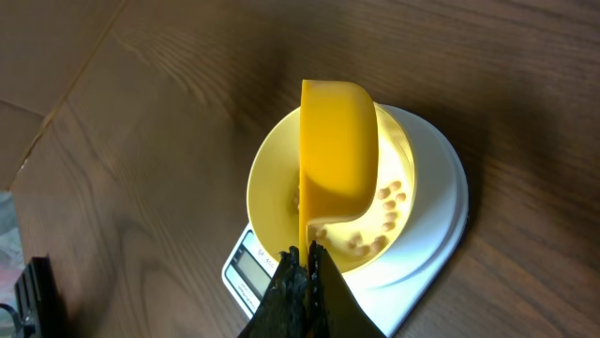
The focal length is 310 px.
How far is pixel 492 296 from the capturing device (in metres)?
0.199

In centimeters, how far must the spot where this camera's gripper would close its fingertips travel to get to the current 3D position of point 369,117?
6.0

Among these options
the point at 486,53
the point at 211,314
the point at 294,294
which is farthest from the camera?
the point at 211,314

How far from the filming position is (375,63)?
0.997ft

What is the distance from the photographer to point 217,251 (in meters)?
0.334

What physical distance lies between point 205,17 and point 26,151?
24.17 inches

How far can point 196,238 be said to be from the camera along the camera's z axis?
0.357 meters

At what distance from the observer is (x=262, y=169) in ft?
0.763

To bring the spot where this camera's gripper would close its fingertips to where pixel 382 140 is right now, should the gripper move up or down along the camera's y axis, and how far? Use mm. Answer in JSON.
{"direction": "up", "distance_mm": 52}

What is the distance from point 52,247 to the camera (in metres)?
0.538

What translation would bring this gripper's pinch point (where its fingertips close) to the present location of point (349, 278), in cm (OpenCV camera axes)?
(3.7, 4.4, 12.2)

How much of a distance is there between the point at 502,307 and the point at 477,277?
2.1 cm

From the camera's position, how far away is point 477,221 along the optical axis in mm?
216

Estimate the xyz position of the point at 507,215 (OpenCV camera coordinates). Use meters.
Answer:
(0.145, 0.033, 0.208)

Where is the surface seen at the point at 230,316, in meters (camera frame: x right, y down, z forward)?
(-0.066, 0.147, 0.299)

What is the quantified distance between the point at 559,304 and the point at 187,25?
0.595 meters

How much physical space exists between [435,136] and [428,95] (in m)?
0.068

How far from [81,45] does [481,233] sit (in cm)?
88.8

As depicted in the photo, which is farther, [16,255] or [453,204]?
[16,255]

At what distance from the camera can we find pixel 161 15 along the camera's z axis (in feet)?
1.979

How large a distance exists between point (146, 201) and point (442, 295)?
15.21 inches

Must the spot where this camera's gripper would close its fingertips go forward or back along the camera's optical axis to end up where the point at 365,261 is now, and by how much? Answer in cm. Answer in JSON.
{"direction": "forward", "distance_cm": 8.6}

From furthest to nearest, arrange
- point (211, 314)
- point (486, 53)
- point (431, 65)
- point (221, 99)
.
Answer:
point (221, 99)
point (211, 314)
point (431, 65)
point (486, 53)

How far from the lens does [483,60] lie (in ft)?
0.820

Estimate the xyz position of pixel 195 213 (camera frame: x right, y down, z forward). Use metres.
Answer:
(-0.124, 0.056, 0.371)

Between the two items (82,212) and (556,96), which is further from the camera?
(82,212)

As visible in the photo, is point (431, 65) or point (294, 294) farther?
point (431, 65)
